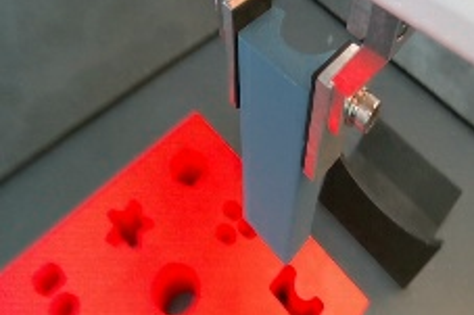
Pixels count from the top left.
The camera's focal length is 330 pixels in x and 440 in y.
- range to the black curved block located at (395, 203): 382 millimeters
